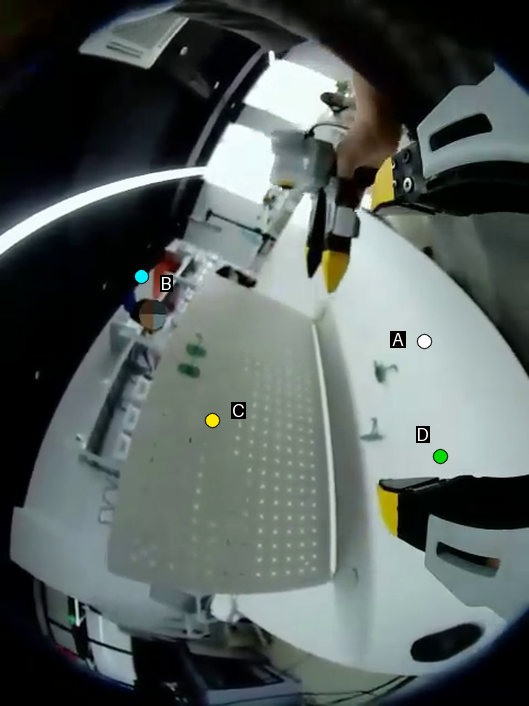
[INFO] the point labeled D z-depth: 230 mm
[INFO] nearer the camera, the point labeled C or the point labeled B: The point labeled C
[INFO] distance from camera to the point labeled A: 329 mm
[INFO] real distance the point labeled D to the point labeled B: 4887 mm
